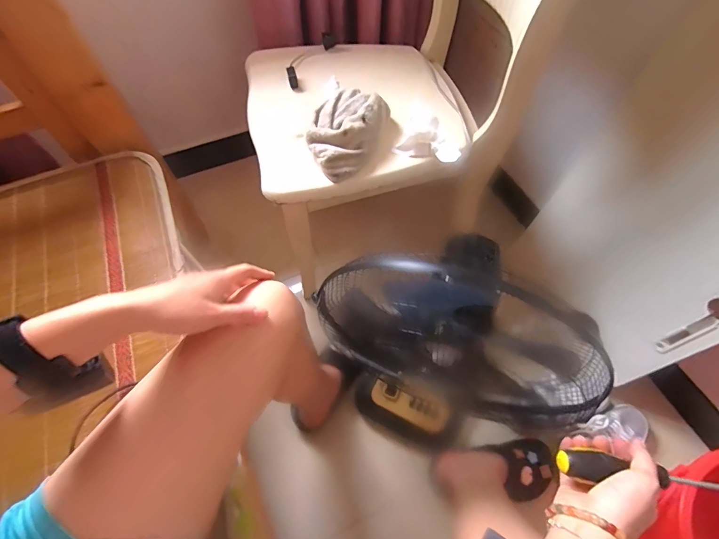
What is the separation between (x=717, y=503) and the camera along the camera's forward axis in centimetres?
73.4

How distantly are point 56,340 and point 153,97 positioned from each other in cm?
101.6

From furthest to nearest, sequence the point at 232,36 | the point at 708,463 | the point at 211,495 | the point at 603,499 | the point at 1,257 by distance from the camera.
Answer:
1. the point at 232,36
2. the point at 1,257
3. the point at 708,463
4. the point at 211,495
5. the point at 603,499

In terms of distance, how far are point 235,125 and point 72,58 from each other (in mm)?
533

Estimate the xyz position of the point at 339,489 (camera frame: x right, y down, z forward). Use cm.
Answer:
(-4.0, 44.7, 75.9)

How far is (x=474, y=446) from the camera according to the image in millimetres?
791

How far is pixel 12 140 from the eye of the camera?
0.73m

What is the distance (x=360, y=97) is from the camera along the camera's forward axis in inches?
26.15

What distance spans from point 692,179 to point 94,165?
3.601 ft

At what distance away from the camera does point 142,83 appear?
1.05 meters

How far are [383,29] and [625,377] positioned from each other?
0.95 m

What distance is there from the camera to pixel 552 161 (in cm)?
94.8

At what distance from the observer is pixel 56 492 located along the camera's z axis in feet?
1.15

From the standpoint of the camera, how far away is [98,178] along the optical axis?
76.0 cm

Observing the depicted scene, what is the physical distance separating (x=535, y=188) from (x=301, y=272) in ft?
2.19

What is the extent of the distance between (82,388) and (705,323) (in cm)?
89.3

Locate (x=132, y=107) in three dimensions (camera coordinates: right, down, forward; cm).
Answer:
(-63.9, -45.7, 105.5)

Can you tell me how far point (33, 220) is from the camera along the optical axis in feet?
2.33

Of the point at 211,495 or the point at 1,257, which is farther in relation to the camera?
the point at 1,257

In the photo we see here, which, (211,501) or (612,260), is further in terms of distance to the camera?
(612,260)

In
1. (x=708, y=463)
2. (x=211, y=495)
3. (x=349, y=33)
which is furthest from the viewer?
(x=349, y=33)

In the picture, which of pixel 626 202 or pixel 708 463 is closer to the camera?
pixel 708 463

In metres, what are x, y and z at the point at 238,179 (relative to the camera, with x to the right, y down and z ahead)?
(-0.351, -0.260, 1.084)
